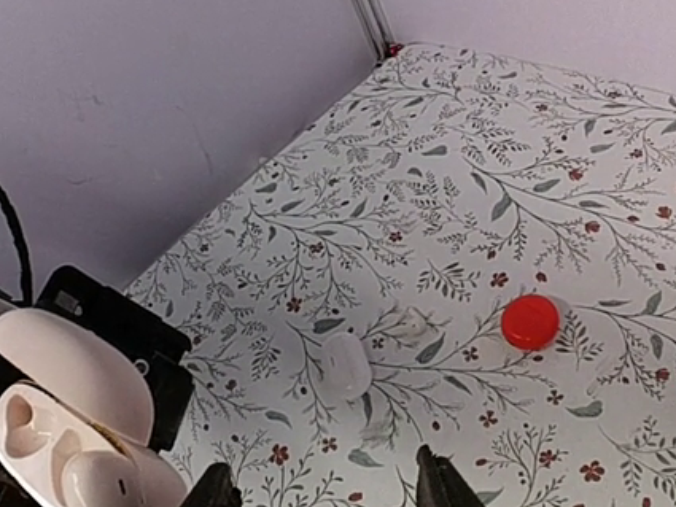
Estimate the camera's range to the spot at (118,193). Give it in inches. 27.5 in
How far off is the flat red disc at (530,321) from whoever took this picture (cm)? 42.4 cm
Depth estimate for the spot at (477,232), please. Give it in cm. 52.8 cm
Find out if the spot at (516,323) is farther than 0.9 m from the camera no
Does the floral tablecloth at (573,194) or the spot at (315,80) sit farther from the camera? the spot at (315,80)
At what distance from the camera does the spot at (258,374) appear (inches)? 20.2 in
